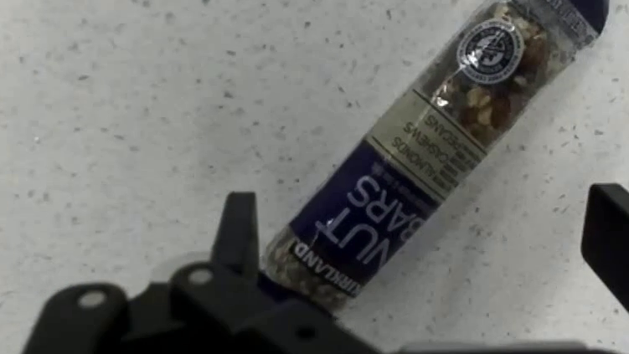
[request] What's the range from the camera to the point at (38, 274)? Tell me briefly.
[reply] I'd estimate 20.3 cm.
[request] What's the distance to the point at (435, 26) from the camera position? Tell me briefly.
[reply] 19.9 cm.
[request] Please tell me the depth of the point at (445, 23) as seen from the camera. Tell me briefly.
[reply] The depth is 20.0 cm.
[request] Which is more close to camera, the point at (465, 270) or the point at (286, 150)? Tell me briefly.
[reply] It's the point at (286, 150).
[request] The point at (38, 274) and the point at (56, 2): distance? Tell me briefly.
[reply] About 8.9 cm.
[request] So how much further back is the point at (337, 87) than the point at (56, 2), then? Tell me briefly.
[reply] 3.0 cm behind.
